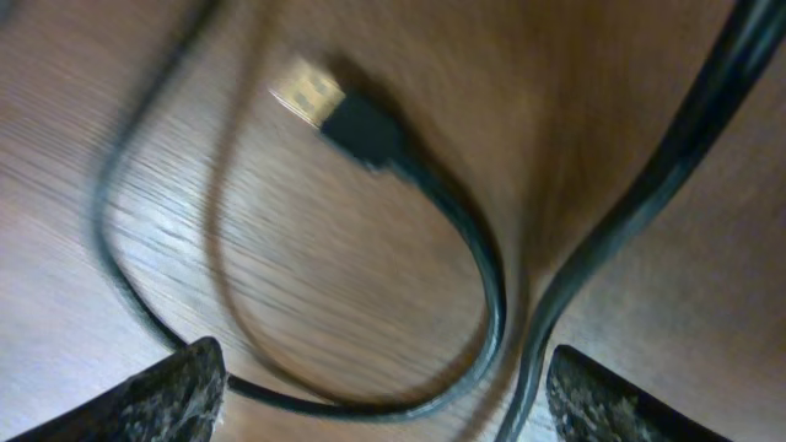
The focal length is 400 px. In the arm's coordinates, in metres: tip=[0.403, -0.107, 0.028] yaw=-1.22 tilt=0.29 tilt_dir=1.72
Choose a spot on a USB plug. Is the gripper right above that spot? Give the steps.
USB plug: pixel (339, 111)
Spot straight below the gripper: (420, 292)
Offset right in the image ≈ -0.023 m
Offset up in the image ≈ 0.054 m
Image right, in the arm's axes = (cos(yaw), sin(yaw)) = (cos(-1.22), sin(-1.22)) = (0.344, -0.939)
Image up, in the arm's axes = (-sin(yaw), cos(yaw)) = (0.939, 0.344)
Move = offset right × image right + offset up × image up = -0.023 × (0.344, -0.939) + 0.054 × (0.939, 0.344) = (0.043, 0.040) m
Target = tip + move = (0.403, -0.107) + (0.043, 0.040) = (0.446, -0.067) m
Length of the move = √(0.043² + 0.040²) = 0.059 m
Lined up (within 0.02 m)? 0.059 ≥ 0.02, so no
